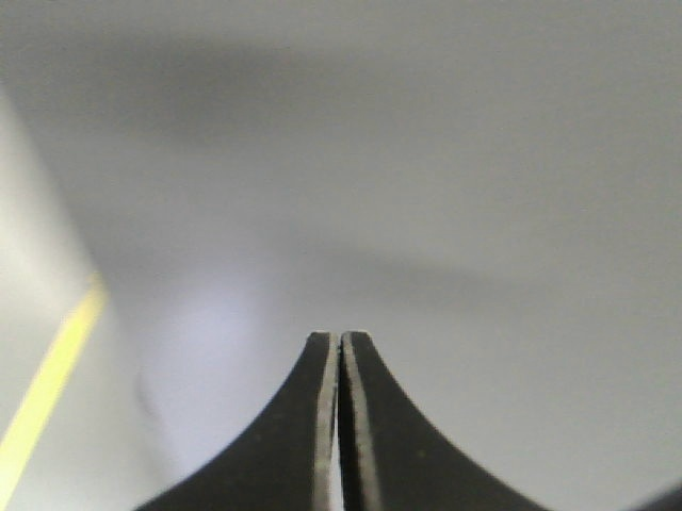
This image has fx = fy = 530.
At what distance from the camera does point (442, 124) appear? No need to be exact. approximately 18 centimetres
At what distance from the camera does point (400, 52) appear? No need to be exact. approximately 17 centimetres
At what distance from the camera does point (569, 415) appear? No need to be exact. approximately 26 centimetres
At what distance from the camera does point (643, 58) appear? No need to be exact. approximately 16 centimetres
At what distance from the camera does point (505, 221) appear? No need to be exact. approximately 20 centimetres
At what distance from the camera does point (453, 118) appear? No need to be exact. approximately 18 centimetres
